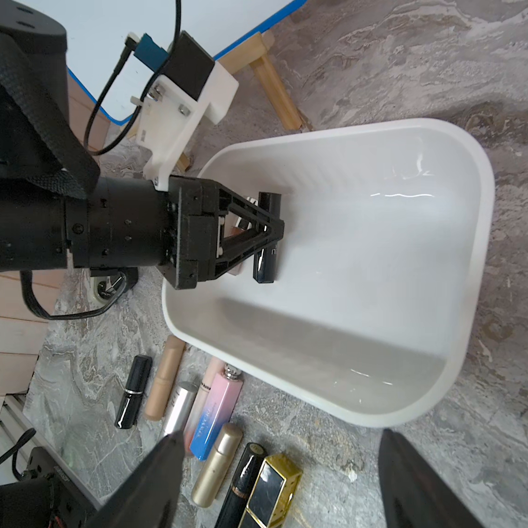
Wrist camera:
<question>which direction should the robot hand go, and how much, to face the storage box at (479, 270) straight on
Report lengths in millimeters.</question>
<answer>Shift 91 millimetres to the right and 24 millimetres up.</answer>
